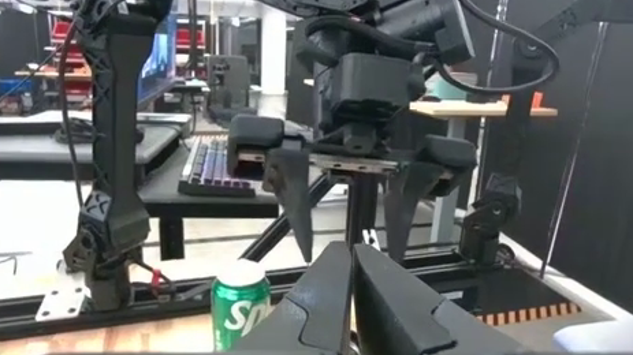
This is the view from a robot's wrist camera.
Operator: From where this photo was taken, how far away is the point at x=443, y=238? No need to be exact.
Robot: 8 feet
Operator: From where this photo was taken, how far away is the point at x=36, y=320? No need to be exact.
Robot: 2 feet
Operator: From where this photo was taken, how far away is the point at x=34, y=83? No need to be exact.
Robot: 16 feet
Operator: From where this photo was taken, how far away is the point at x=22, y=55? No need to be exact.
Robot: 17 feet
